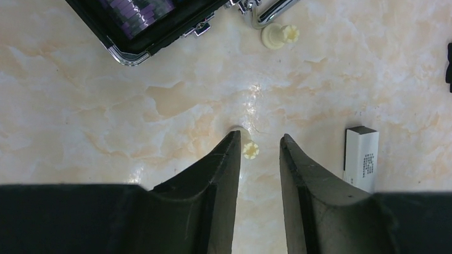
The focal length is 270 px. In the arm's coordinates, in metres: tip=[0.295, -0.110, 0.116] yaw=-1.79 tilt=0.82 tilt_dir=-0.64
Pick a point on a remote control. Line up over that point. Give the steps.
Remote control: at (361, 158)
Where the gripper would land: (212, 112)
Gap right in the image: about 0.158 m
Gap up in the image: about -0.057 m
Image right, in the arm's axes = (cos(yaw), sin(yaw)) = (cos(-1.79), sin(-1.79)) = (-0.217, -0.976)
Image up, in the arm's axes = (-sin(yaw), cos(yaw)) = (0.976, -0.217)
Move = gap right * image right + gap up * image up = 0.158 * (-0.217, -0.976) + (-0.057) * (0.976, -0.217) = (-0.090, -0.142) m
Goal = tip + move = (0.295, -0.110) + (-0.090, -0.142) = (0.205, -0.252) m
Length of the move = sqrt((-0.090)^2 + (-0.142)^2) = 0.168 m
Already lined up (within 0.02 m)? 0.168 >= 0.02, so no
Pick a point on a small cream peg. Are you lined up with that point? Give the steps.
Small cream peg: at (250, 149)
Where the gripper would land: (212, 112)
Gap right in the image: about 0.024 m
Gap up in the image: about -0.029 m
Image right, in the arm's axes = (cos(yaw), sin(yaw)) = (cos(-1.79), sin(-1.79)) = (-0.217, -0.976)
Image up, in the arm's axes = (-sin(yaw), cos(yaw)) = (0.976, -0.217)
Move = gap right * image right + gap up * image up = 0.024 * (-0.217, -0.976) + (-0.029) * (0.976, -0.217) = (-0.034, -0.017) m
Goal = tip + move = (0.295, -0.110) + (-0.034, -0.017) = (0.261, -0.127) m
Length of the move = sqrt((-0.034)^2 + (-0.017)^2) = 0.038 m
Lined up (within 0.02 m)? 0.038 >= 0.02, so no
